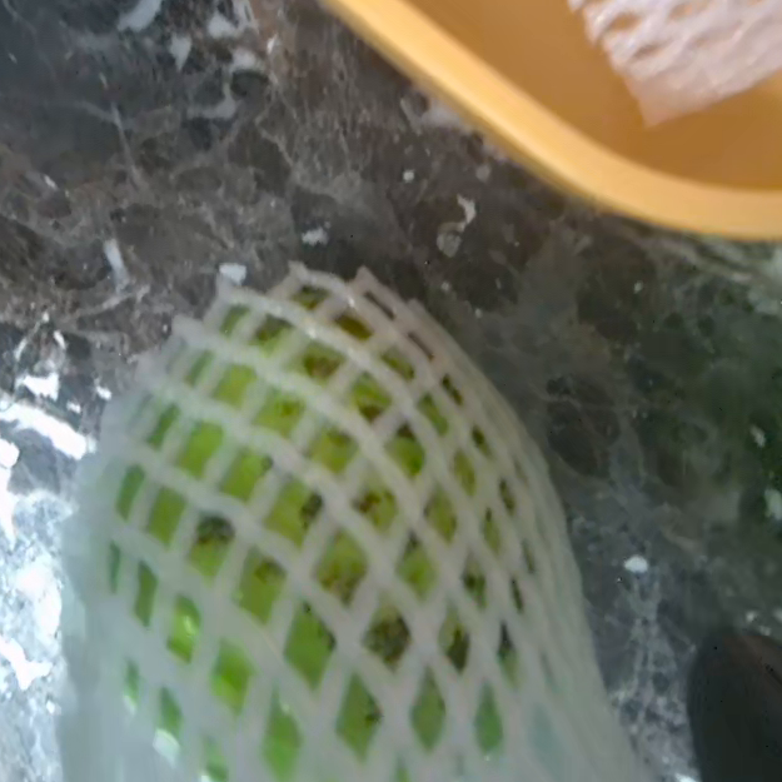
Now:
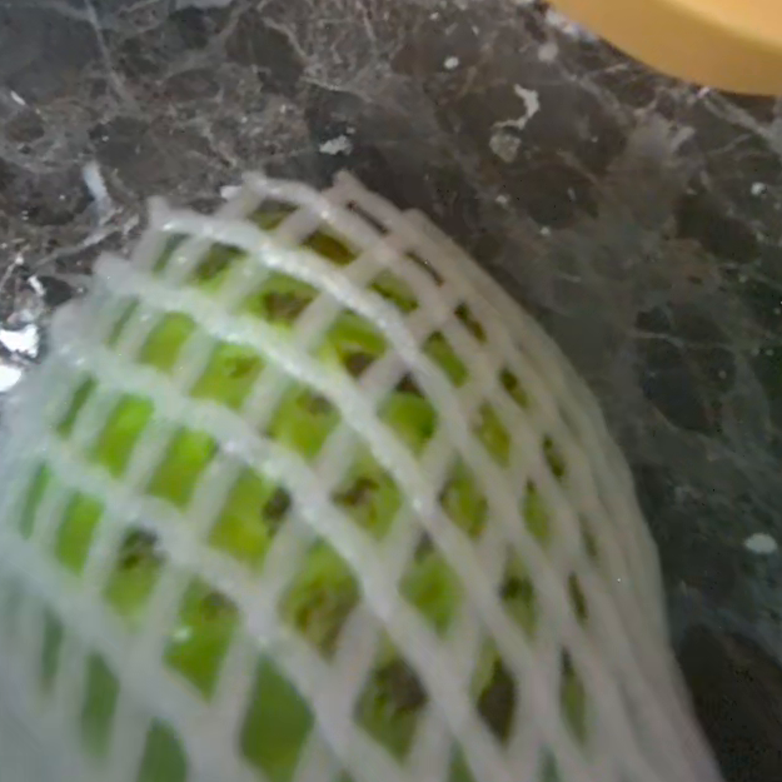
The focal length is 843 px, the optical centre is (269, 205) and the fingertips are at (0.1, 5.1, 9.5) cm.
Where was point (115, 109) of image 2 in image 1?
[133, 196]
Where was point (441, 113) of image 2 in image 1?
[399, 215]
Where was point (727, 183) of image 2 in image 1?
[615, 281]
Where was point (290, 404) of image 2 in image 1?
[323, 437]
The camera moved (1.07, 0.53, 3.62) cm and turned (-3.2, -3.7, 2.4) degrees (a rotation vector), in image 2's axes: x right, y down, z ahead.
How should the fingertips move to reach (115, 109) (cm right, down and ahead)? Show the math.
Match in image 1: (133, 196)
Lens distortion: small
Corrected for the turn = (133, 196) rotated by (3.2, 3.7, -2.4) degrees = (187, 154)
Disparity in x = 187 − 115 = 72 px
Pixels from centre = 187 − 269 = -82 px
Depth = (focal length × move right − pixels from centre × move ahead) / disparity = (843 × 1.07 − (-82) × 3.62) / 72 = (902.01 − (-296.84)) / 72 = 1198.85 / 72 = 16.7 cm
Right of the camera = (x − centre x) × depth / focal length = (115 − 269) × 16.7 / 843 = -3.1 cm
Down from the camera = (y − centre y) × depth / focal length = (109 − 205) × 16.7 / 843 = -1.9 cm
Offset = (right, down, depth) − fingertips = (-3.1, -1.9, 16.7) − (0.1, 5.1, 9.5) = (-3.2, -7.0, 7.2) cm
Would closing now pinch that exact spot? no
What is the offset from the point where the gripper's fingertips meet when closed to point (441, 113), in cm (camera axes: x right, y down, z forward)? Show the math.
Match in image 1: (399, 215)
Lens distortion: small, but non-square pixels can throw off triangulation
Estimated depth ≈ 14.9 cm
Right of the camera = (x − centre x) × depth / focal length = (441 − 269) × 14.9 / 843 = 3.0 cm
Down from the camera = (y − centre y) × depth / focal length = (113 − 205) × 14.9 / 843 = -1.6 cm
Offset = (right, down, depth) − fingertips = (3.0, -1.6, 14.9) − (0.1, 5.1, 9.5) = (2.9, -6.7, 5.4) cm
Would closing now pinch that exact spot? no
